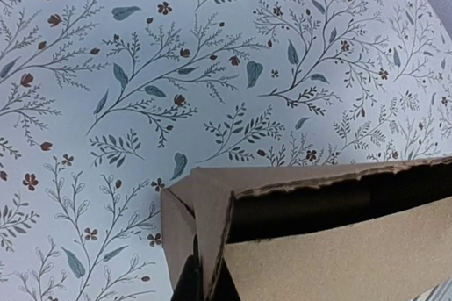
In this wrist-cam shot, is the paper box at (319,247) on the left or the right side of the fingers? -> right
